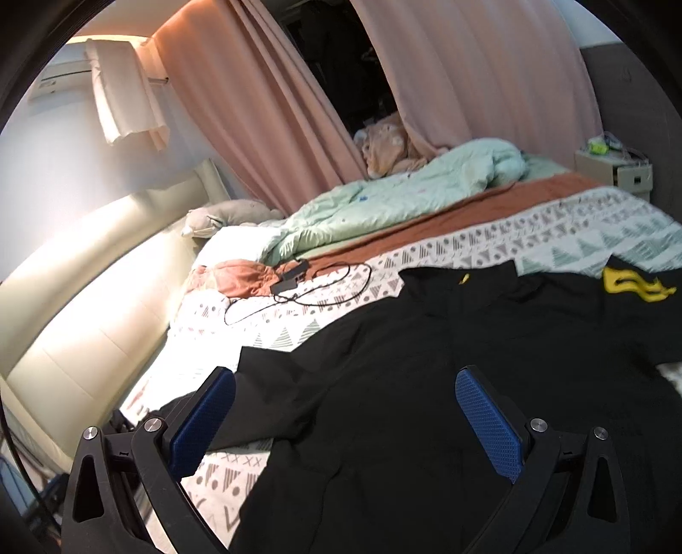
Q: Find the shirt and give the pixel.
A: 426,375
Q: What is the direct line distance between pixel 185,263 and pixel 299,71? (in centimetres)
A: About 110.5 centimetres apart.
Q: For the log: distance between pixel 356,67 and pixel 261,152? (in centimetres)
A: Looks like 81.8 centimetres.
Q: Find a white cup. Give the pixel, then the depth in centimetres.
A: The camera can't see the white cup from here.
